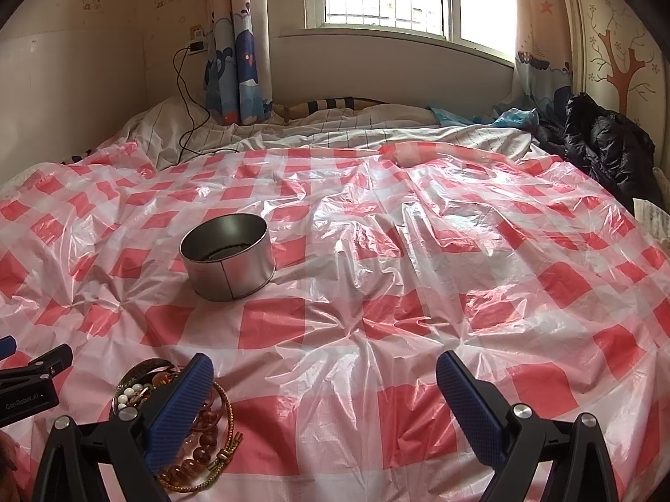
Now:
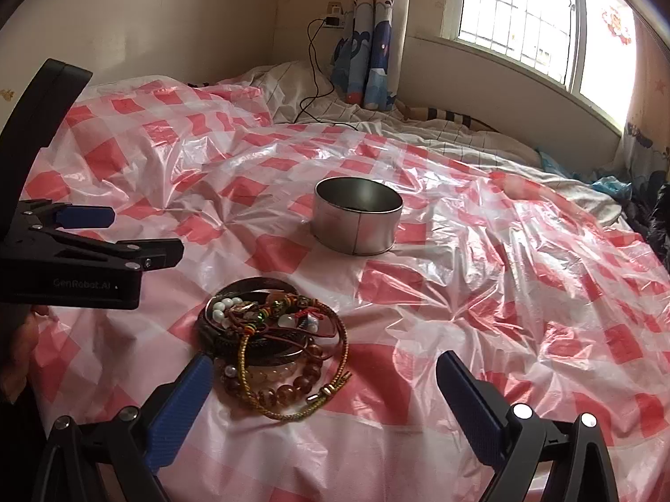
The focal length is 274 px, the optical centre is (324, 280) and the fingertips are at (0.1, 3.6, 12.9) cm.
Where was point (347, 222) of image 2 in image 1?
[214, 272]
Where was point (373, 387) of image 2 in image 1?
[265, 440]
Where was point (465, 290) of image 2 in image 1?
[357, 297]
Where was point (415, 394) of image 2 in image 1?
[301, 441]
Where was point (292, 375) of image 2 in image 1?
[193, 447]
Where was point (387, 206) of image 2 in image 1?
[252, 238]
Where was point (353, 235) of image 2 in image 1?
[225, 282]
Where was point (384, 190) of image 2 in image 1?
[249, 220]
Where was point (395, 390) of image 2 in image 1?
[282, 441]
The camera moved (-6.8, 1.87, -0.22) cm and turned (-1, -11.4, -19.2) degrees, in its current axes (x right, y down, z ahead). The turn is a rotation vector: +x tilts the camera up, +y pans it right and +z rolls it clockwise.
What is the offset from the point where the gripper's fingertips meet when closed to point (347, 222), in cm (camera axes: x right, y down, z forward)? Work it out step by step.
In image 1: (214, 272)
Lens distortion: too large to triangulate
Estimated depth ~ 25.7 cm
Right of the camera = (x - centre x) * depth / focal length = (347 - 324) * 25.7 / 274 = 2.2 cm
Down from the camera = (y - centre y) * depth / focal length = (222 - 280) * 25.7 / 274 = -5.4 cm
From the fingertips = (right, down, depth) - fingertips = (2.2, -5.4, 25.7) - (0.1, 3.6, 12.9) = (2.1, -9.0, 12.8) cm
Between the fingers? no
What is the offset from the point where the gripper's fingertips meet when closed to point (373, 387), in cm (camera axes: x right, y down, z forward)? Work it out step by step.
In image 1: (265, 440)
Lens distortion: too large to triangulate
Estimated depth ~ 15.7 cm
Right of the camera ~ 3.0 cm
Down from the camera ~ 6.6 cm
From the fingertips = (right, down, depth) - fingertips = (3.0, 6.6, 15.7) - (0.1, 3.6, 12.9) = (2.9, 3.0, 2.8) cm
Between the fingers? no
